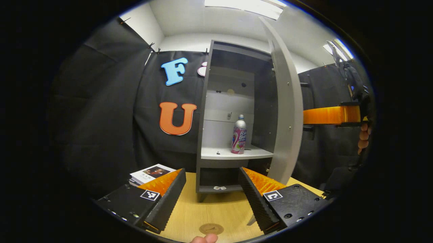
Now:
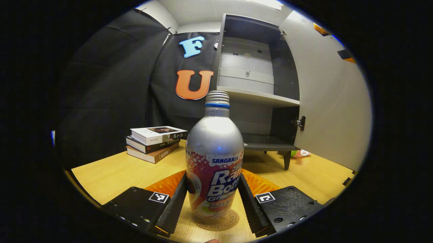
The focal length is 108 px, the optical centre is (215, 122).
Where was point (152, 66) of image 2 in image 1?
[135, 96]
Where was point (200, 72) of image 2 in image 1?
[183, 105]
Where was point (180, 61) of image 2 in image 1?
[162, 89]
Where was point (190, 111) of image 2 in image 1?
[176, 146]
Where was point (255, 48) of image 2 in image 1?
[240, 80]
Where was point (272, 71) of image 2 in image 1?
[253, 109]
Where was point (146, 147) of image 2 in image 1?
hidden
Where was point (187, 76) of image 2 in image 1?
[170, 110]
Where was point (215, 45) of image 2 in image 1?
[199, 70]
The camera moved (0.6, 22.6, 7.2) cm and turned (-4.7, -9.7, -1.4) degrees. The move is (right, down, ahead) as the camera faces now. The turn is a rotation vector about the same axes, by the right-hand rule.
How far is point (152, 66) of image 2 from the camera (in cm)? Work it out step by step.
Same point in image 1: (135, 96)
Lens distortion: too large to triangulate
Depth by eye ~ 70.5 cm
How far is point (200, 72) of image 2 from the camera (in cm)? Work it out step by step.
Same point in image 1: (183, 105)
Lens distortion: too large to triangulate
Depth by eye ~ 76.3 cm
